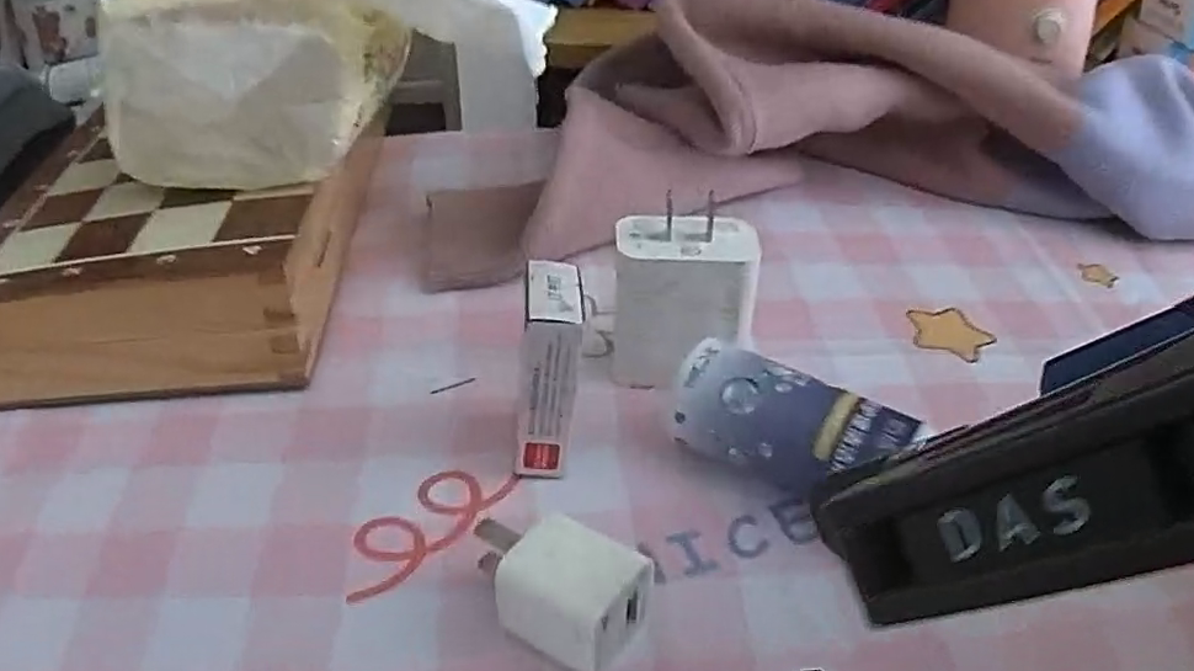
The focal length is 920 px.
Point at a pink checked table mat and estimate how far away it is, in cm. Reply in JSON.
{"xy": [115, 554], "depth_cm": 25.0}
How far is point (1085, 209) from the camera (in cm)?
38.4
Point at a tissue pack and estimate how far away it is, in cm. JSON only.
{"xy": [250, 74], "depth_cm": 27.3}
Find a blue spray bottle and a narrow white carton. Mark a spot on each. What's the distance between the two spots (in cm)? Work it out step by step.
Blue spray bottle: at (792, 419), depth ≈ 24.4 cm
Narrow white carton: at (552, 369), depth ≈ 24.4 cm
Gap across the image ≈ 6.6 cm
Depth gap = 24.4 - 24.4 = 0.0 cm
Straight-line distance = sqrt(gap across the image^2 + depth gap^2) = sqrt(6.6^2 + 0.0^2) = 6.6 cm
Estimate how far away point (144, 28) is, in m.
0.259
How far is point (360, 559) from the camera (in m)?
0.249
